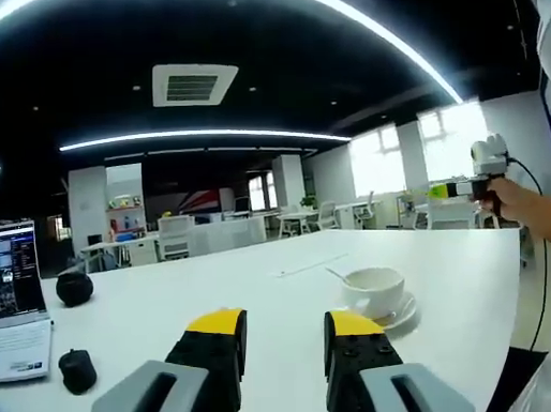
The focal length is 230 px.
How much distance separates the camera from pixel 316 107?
145.68 inches

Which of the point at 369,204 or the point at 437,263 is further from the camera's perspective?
the point at 369,204

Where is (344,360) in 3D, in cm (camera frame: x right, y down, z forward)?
(2.4, 5.5, 6.4)

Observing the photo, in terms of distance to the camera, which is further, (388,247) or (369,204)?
(369,204)

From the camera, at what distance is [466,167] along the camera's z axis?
3183 mm

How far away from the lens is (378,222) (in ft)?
16.03

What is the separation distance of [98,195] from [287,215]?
437.5 cm

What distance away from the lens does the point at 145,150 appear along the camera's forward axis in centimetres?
430.5

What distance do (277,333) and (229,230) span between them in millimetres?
993

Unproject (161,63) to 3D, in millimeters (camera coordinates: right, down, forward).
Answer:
(-1191, -1483, 1789)

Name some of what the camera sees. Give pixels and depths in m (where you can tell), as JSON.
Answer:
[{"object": "spoon", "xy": [334, 273]}, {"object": "white cup", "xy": [374, 286]}, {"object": "black mouse", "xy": [77, 368]}, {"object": "white saucer", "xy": [400, 315], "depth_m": 0.273}]

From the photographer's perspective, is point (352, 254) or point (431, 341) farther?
point (352, 254)

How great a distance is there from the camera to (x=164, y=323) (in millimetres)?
365

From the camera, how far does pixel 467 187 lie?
0.29 metres

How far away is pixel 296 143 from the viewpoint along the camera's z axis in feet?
19.32

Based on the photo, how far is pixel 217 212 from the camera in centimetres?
554.1

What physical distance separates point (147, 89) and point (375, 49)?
2.81 metres

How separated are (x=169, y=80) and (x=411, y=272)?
103.13 inches
